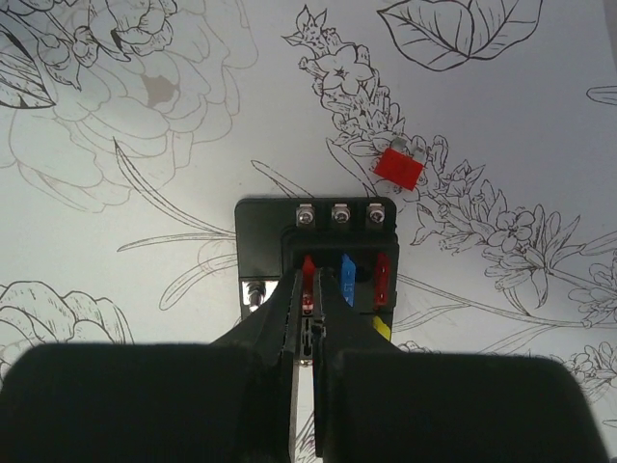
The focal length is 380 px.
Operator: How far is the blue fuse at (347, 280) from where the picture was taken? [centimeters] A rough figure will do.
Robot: Roughly 15 cm from the viewpoint.
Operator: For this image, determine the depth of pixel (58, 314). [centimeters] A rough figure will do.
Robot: Maybe 18 cm.
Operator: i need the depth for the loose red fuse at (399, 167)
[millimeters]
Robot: The loose red fuse at (399, 167) sits about 163 mm away.
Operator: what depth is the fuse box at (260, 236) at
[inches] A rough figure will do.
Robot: Roughly 6 in from the viewpoint.
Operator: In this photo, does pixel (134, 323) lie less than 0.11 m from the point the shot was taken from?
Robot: no
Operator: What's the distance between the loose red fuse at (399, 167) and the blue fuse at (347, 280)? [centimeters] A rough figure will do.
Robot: Looks like 5 cm.
